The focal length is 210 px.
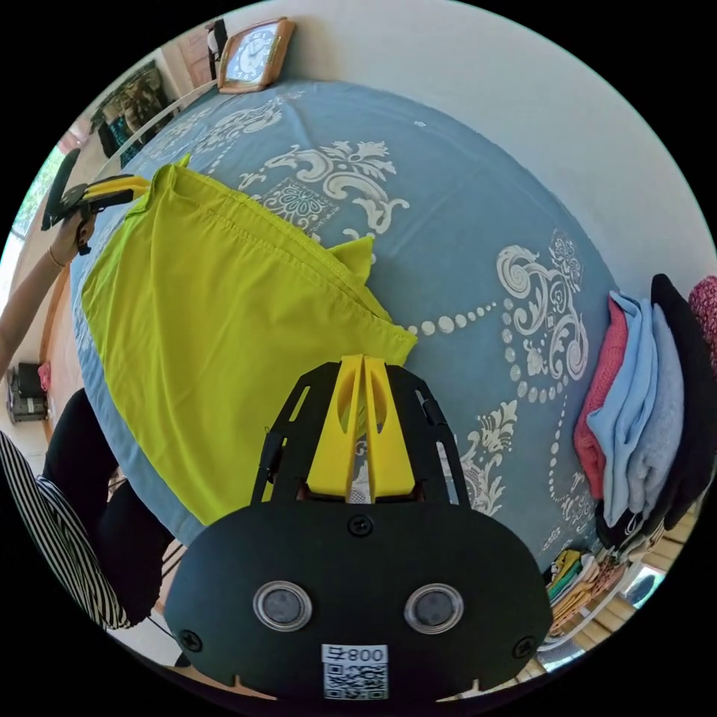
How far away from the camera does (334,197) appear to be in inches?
8.87

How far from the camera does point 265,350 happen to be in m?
0.192

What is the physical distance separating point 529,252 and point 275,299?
1.202 feet

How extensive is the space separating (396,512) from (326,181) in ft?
1.149

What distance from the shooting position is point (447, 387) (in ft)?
0.707

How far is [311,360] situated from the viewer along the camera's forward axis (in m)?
0.192

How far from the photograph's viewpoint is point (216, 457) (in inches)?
7.44

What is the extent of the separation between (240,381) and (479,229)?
0.357 metres

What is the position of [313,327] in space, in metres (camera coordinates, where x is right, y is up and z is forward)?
(-0.044, 0.034, 0.193)

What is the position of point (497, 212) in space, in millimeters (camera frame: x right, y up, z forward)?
(214, 235, 232)

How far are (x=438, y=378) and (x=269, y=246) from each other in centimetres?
24.0

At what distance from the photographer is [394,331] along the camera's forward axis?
19.7cm

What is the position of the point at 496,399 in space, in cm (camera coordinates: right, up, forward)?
(16.4, -4.3, 21.8)

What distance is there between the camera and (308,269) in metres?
0.194

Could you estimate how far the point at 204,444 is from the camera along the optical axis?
0.188 m

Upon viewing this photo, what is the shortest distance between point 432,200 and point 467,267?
0.367 feet

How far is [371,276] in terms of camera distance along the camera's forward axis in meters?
0.222

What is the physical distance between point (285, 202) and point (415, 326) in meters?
0.240
